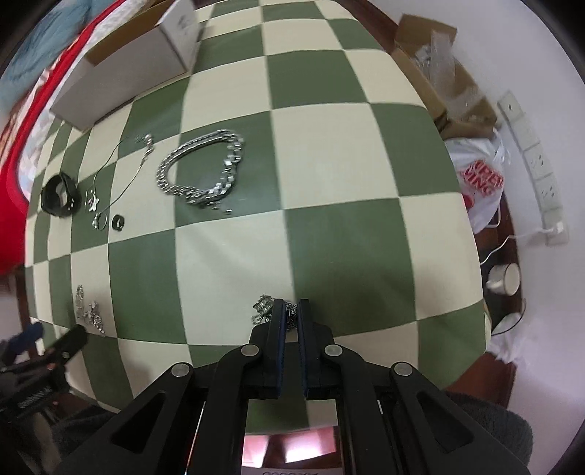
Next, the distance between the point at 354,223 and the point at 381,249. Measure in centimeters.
approx. 2.3 centimeters

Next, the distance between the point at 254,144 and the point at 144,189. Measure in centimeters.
approx. 9.4 centimeters

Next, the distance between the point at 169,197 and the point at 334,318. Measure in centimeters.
approx. 13.9 centimeters

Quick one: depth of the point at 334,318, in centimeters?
approx. 12.6 centimeters

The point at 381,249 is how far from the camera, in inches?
approx. 5.1 inches

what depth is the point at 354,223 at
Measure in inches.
approx. 5.2 inches

